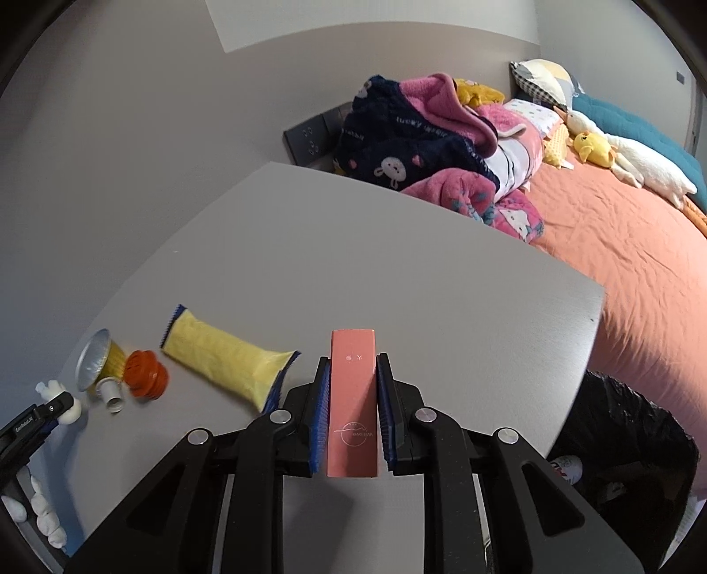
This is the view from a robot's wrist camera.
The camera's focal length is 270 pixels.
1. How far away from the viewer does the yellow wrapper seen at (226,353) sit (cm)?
17.0 centimetres
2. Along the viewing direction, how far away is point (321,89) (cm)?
39.1 centimetres
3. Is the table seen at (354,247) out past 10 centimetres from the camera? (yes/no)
Yes
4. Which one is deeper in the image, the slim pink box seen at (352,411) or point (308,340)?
Point (308,340)
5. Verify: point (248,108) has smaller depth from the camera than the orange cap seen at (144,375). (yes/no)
No
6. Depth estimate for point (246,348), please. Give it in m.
0.169 metres
